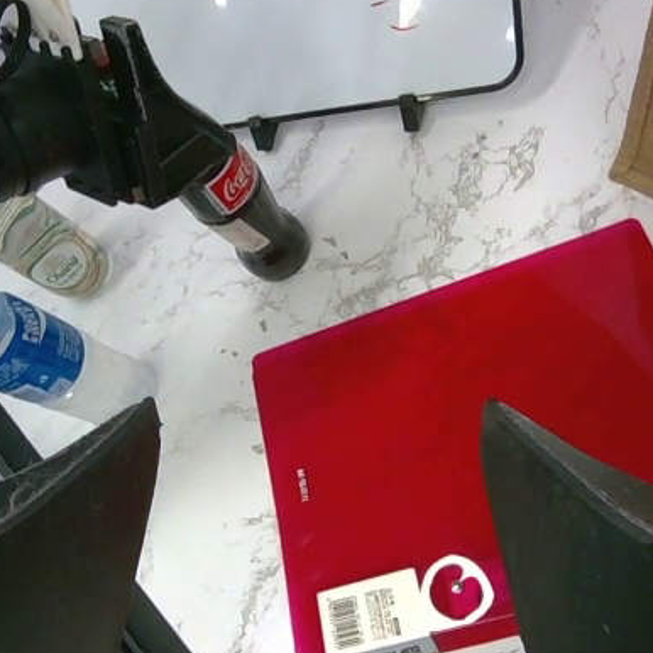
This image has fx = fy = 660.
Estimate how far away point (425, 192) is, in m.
0.549
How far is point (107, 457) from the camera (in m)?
0.113
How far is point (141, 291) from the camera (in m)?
0.620
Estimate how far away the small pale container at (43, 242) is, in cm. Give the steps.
True size ≈ 6.3 cm
Edges: (22, 275), (62, 214)
Size in the image = √((62 - 22)² + (275 - 214)²) = 73 px
Distance from the camera = focal length × true size / size in the image = 660 × 6.3 / 73 = 57.0 cm
